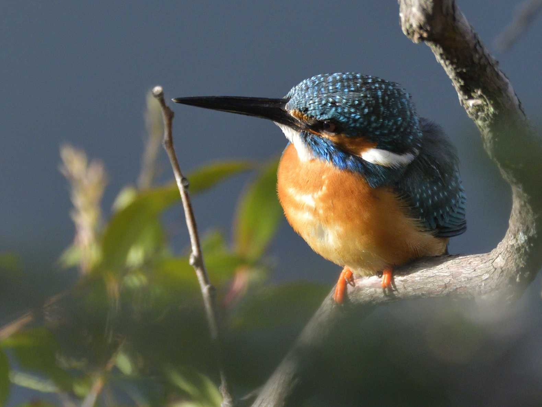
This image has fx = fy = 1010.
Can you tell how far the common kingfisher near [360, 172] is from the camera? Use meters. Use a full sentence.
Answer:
The common kingfisher near [360, 172] appears at a camera distance of 0.310 meters.
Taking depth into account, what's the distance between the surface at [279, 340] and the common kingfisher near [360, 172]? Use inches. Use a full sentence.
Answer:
The segment joining the surface at [279, 340] and the common kingfisher near [360, 172] has a length of 5.6 inches.
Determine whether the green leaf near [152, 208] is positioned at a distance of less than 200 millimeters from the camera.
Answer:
nope
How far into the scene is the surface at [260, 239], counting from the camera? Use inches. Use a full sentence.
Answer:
The surface at [260, 239] has a depth from the camera of 13.4 inches.
